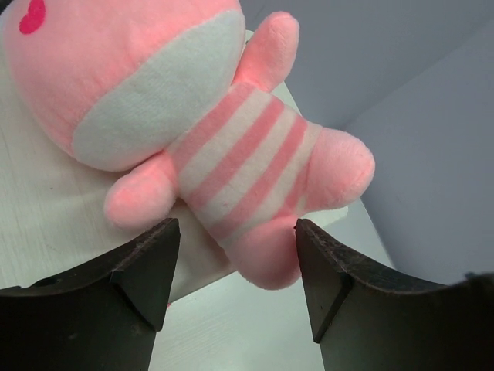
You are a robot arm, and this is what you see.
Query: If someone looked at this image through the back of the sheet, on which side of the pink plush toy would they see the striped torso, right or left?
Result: left
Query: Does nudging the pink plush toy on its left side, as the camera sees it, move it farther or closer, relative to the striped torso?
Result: closer
